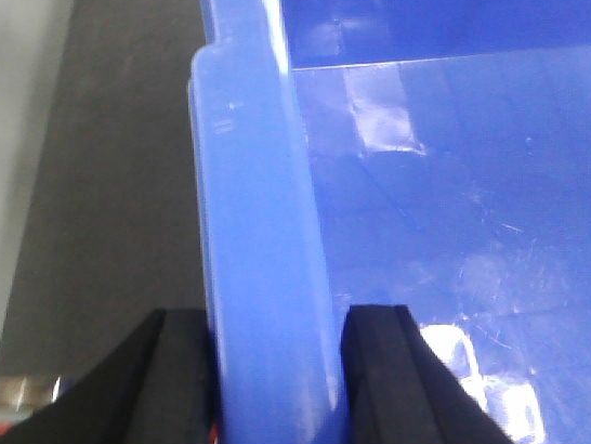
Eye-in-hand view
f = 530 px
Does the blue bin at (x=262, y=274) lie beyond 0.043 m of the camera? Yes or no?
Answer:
Yes.
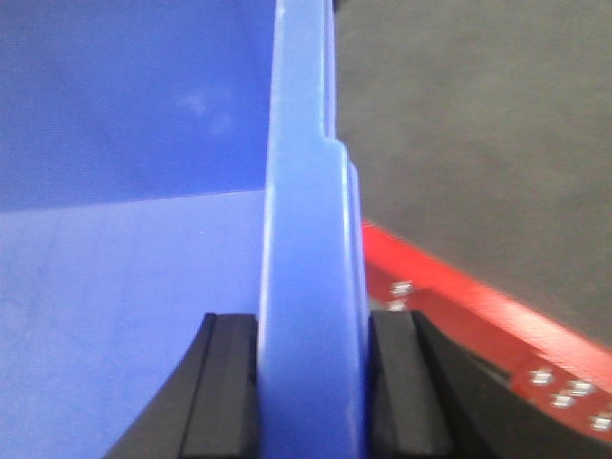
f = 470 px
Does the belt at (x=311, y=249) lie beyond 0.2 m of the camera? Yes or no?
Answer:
No.
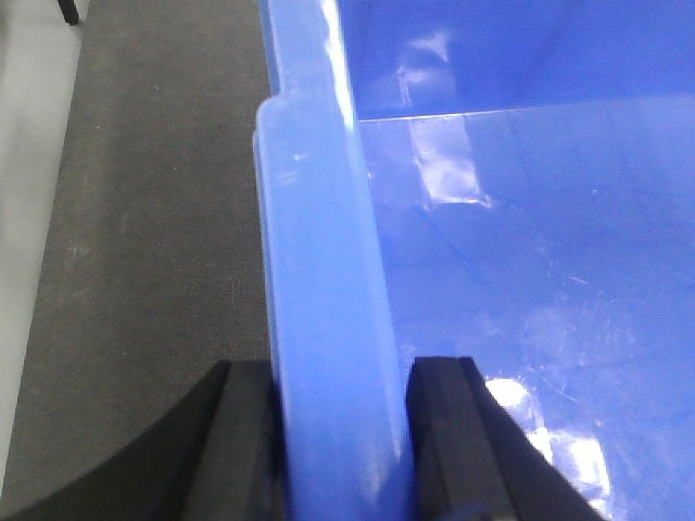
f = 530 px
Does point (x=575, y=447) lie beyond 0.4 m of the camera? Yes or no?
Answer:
No.
